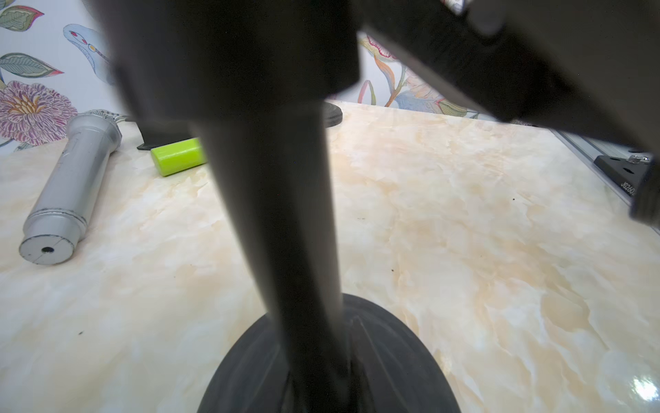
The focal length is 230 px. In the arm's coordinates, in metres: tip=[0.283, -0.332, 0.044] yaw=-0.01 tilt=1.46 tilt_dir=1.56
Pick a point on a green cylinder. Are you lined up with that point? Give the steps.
Green cylinder: at (175, 157)
Going straight down, the gripper lands at: (325, 378)
Gap right in the picture: about -0.169 m
Gap up in the picture: about 0.192 m
Picture right, in the arm's axes = (cos(yaw), sin(yaw)) = (cos(-0.01), sin(-0.01)) = (1.000, -0.010)
Picture up, in the arm's axes = (-sin(yaw), cos(yaw)) = (0.010, 1.000)
Move = gap right * picture right + gap up * picture up = -0.169 * (1.000, -0.010) + 0.192 * (0.010, 1.000) = (-0.167, 0.194) m
New position = tip + move = (0.283, -0.332) + (-0.167, 0.194) = (0.116, -0.138) m
Distance to move = sqrt((-0.167)^2 + 0.194^2) = 0.256 m
Lined up (within 0.02 m)? 0.256 >= 0.02, so no
